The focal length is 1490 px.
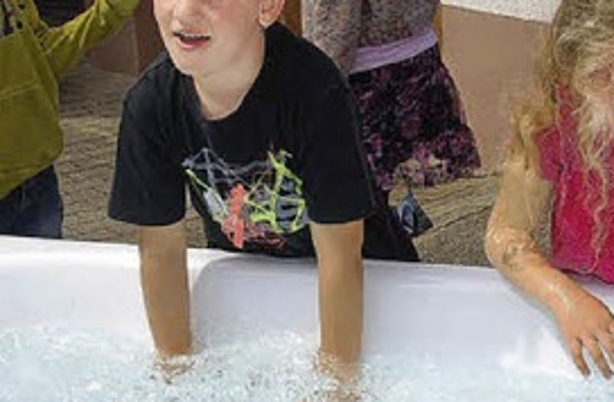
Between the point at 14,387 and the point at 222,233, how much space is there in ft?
1.63

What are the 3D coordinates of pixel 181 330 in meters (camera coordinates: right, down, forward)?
(-0.24, 0.25, 2.85)

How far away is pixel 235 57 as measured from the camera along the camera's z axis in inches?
99.7

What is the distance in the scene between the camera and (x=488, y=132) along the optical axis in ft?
17.0

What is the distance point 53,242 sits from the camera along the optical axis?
3.01m

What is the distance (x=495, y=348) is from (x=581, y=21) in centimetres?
67

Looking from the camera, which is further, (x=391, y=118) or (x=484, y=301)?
(x=391, y=118)

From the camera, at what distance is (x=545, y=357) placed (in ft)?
8.84

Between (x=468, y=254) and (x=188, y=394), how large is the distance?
1761 mm

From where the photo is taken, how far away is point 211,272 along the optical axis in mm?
2885

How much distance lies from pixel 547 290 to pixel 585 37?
43cm

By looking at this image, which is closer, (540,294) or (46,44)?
(540,294)

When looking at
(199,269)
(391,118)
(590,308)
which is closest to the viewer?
(590,308)

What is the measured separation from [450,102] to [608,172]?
1.29m

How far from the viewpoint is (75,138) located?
6058 millimetres

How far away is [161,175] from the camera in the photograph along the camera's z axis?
2700 mm

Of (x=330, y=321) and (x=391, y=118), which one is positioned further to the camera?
(x=391, y=118)

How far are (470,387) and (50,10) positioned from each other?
5946mm

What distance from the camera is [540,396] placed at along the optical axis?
2.68 meters

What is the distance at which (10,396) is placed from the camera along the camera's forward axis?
2895 millimetres

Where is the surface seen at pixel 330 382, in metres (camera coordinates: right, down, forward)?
(0.04, 0.33, 2.73)

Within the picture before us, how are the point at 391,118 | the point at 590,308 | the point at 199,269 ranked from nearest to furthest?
1. the point at 590,308
2. the point at 199,269
3. the point at 391,118

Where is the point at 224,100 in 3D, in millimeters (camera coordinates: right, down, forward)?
(-141, -173, 2597)
